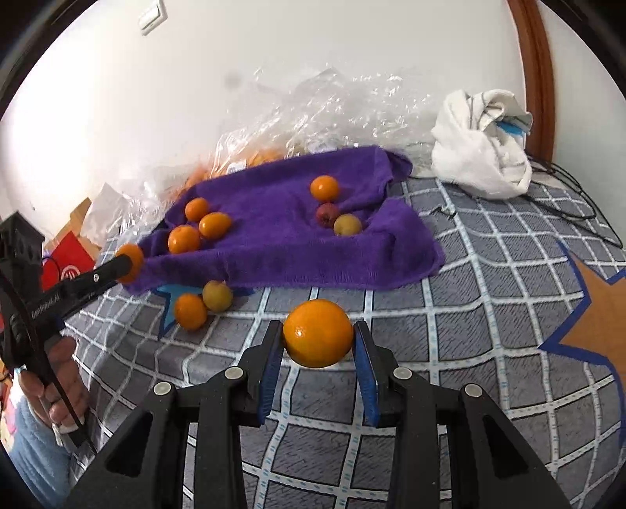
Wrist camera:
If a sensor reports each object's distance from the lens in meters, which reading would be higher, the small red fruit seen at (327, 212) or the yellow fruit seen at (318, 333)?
The small red fruit

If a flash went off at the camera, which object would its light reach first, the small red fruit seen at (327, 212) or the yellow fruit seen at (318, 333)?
The yellow fruit

